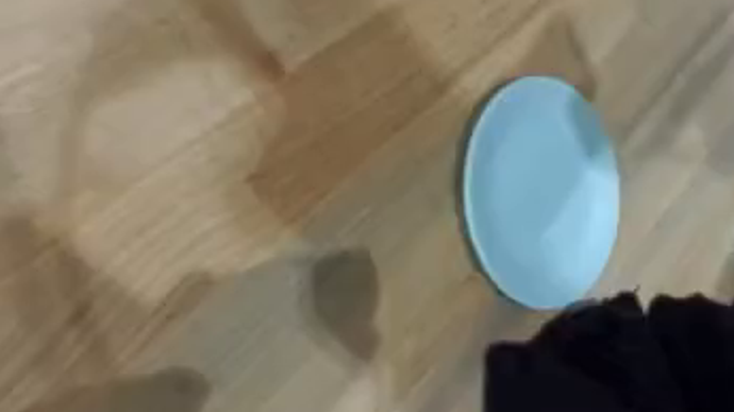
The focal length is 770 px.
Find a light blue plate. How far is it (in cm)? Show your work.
Location: (541, 168)
Endpoints: (541, 77), (541, 309)
Apparent span = 309 − 77 = 232 px
True span ≈ 11.4 cm
Distance = focal length × true span / apparent span = 770 × 11.4 / 232 = 37.8 cm
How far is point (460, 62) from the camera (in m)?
0.353
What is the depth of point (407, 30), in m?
0.332
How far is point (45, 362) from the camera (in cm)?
23.4
